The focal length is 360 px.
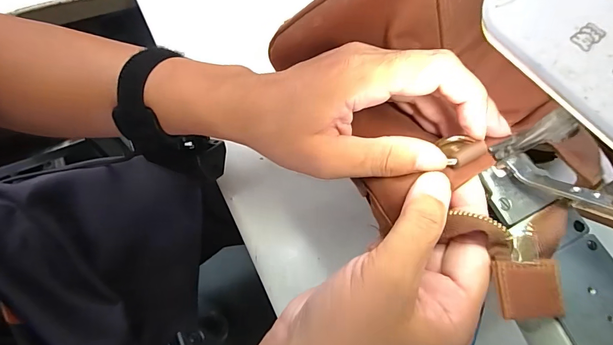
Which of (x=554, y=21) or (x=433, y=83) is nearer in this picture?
(x=554, y=21)

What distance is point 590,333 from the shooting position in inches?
7.03

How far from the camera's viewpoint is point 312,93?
0.636 ft

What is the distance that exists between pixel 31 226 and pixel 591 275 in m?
0.502

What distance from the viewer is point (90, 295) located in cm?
38.5

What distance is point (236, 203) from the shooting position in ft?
1.065

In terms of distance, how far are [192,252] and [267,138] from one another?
12.91 inches

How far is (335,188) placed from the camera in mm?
339

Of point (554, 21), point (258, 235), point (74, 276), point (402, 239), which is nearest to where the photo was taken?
point (554, 21)

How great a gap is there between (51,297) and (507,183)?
429mm

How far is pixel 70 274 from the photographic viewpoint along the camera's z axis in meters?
0.381

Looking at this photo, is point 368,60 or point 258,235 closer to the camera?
point 368,60

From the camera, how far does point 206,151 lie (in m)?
0.289

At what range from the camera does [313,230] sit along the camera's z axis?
0.327m

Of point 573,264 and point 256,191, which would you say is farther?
point 256,191

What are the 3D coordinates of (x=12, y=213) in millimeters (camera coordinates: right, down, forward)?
(-323, 45, 394)

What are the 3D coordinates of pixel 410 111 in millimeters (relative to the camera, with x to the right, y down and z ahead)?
(69, -41, 239)

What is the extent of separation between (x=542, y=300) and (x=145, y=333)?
416mm

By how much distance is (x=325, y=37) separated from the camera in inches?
9.17

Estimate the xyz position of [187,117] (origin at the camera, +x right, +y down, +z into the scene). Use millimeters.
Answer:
(-79, -36, 239)

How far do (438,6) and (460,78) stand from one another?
0.192 ft

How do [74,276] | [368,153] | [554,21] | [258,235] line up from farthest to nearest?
1. [74,276]
2. [258,235]
3. [368,153]
4. [554,21]
